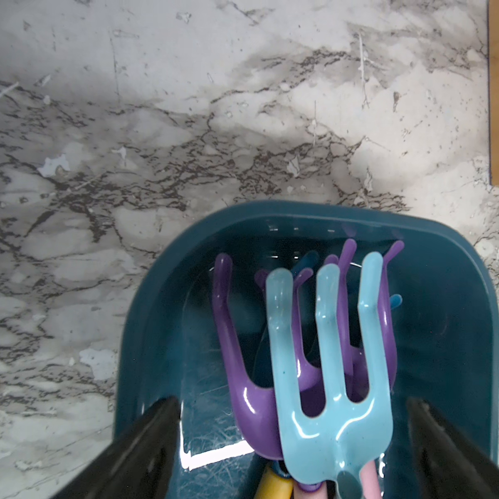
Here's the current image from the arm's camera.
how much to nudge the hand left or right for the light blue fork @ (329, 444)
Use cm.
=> right: 1.5 cm
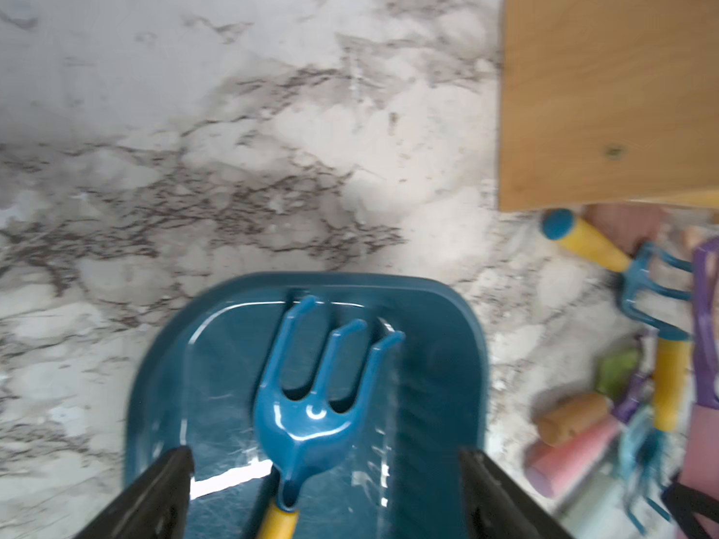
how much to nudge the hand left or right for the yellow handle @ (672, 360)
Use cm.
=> right: 34.2 cm
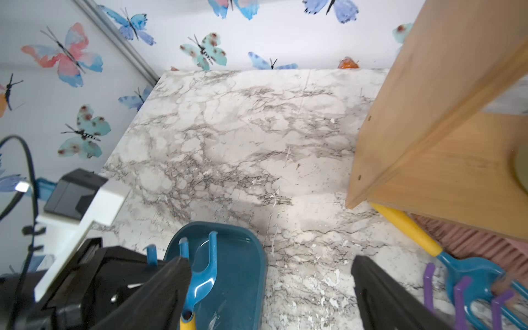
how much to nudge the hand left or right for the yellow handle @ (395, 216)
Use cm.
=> right: 18.4 cm
